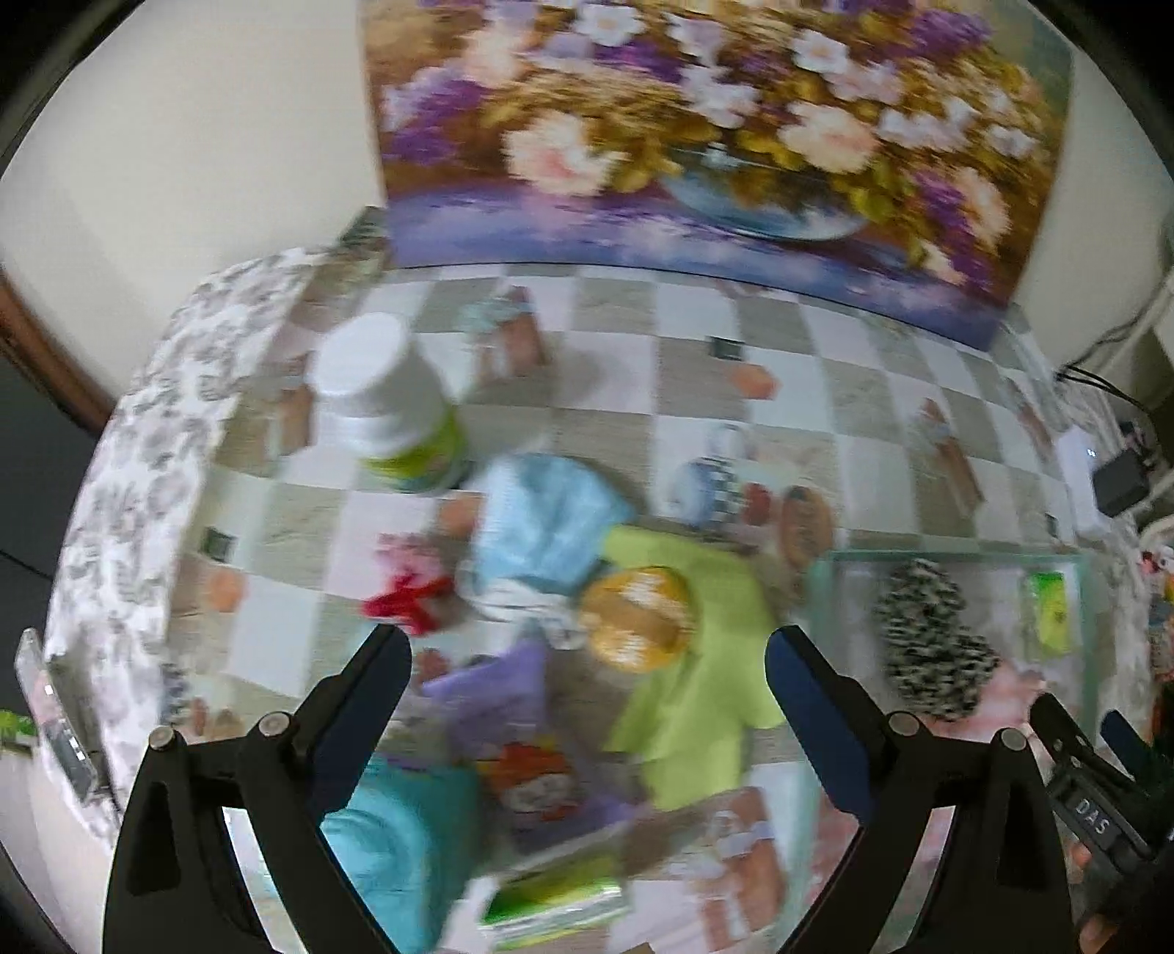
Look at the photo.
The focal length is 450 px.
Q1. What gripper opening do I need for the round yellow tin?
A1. 5.3 cm.

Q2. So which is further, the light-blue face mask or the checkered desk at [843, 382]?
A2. The checkered desk.

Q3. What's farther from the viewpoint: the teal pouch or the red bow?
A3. The red bow.

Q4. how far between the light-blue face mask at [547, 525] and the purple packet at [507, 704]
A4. 9.1 cm.

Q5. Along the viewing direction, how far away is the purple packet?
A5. 19.1 cm.

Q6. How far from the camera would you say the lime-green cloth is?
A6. 19.8 cm.

